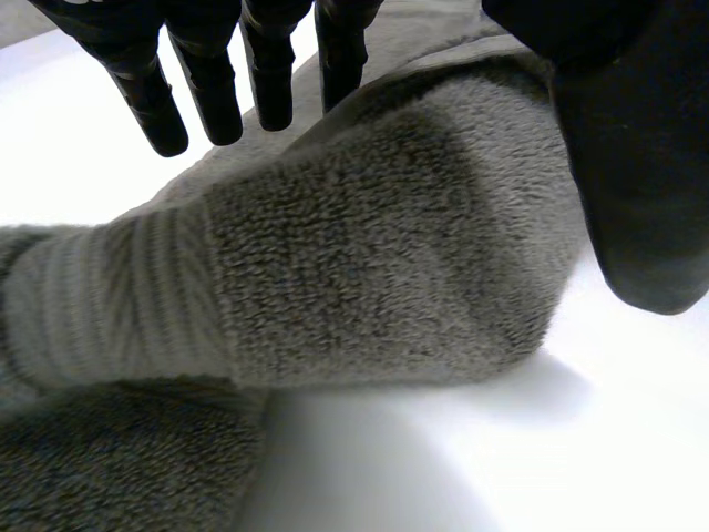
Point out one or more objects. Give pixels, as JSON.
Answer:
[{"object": "towel", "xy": [366, 255]}]

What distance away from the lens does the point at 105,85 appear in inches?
15.41

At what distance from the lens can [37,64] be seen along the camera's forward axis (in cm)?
47.0

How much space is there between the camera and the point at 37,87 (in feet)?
1.373

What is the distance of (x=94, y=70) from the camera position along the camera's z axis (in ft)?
1.388
